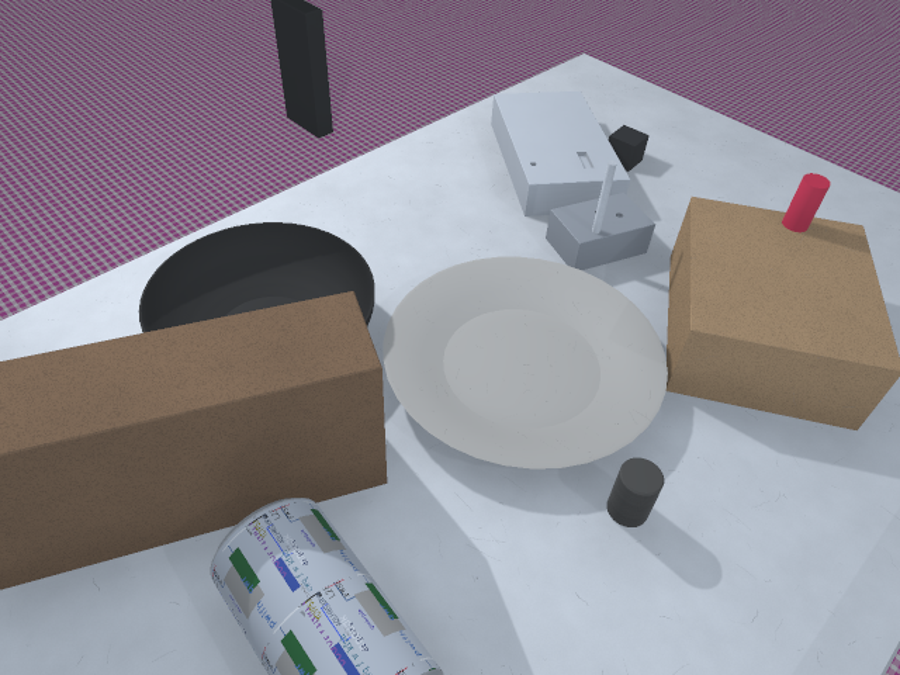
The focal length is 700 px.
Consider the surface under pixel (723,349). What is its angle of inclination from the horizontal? 90 degrees
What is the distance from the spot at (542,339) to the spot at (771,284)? 17 cm
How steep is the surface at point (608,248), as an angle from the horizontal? 90 degrees
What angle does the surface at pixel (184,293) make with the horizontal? 40 degrees
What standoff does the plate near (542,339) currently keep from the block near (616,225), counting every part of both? 2 cm
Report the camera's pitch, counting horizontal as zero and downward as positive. 47 degrees
